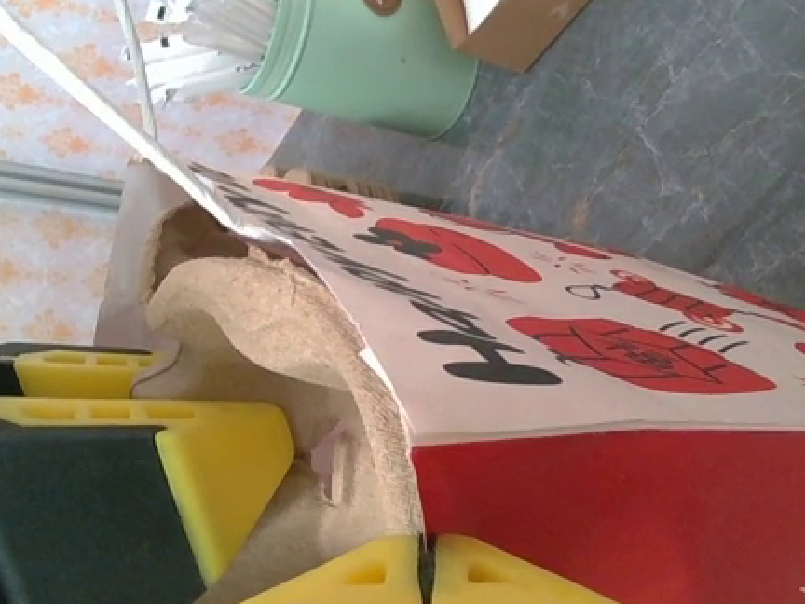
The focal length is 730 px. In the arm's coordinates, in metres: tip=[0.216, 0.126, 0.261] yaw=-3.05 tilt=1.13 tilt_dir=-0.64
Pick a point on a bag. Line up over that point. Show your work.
Bag: pixel (722, 472)
Spot straight below the gripper: (649, 547)
Offset right in the image ≈ 0.006 m
Offset up in the image ≈ 0.011 m
Image right, in the arm's axes = (cos(yaw), sin(yaw)) = (cos(-3.05), sin(-3.05)) = (-0.996, -0.091)
Image up, in the arm's axes = (-sin(yaw), cos(yaw)) = (0.091, -0.996)
Move = offset right * image right + offset up * image up = 0.006 * (-0.996, -0.091) + 0.011 * (0.091, -0.996) = (-0.005, -0.012) m
Goal = tip + move = (0.216, 0.126) + (-0.005, -0.012) = (0.211, 0.114) m
Length of the move = sqrt((-0.005)^2 + (-0.012)^2) = 0.013 m
Lined up to begin with (within 0.02 m)? 0.013 < 0.02, so yes
